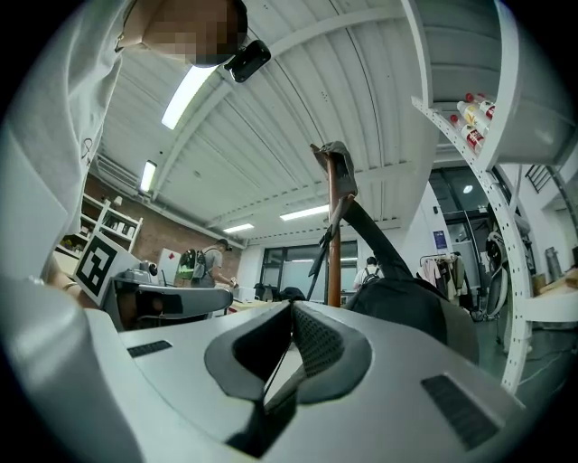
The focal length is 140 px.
Ranking the spot at pixel (x=327, y=112) and the spot at pixel (x=295, y=203) by depth, the farther comes out as the spot at pixel (x=295, y=203).
Measured from the camera, the spot at pixel (x=232, y=260) is 4.71 metres away.
How much farther the spot at pixel (x=232, y=187) is than the spot at pixel (x=181, y=153) from the camera: 0.86 metres.
The depth of the spot at pixel (x=181, y=295) is 0.11 metres.
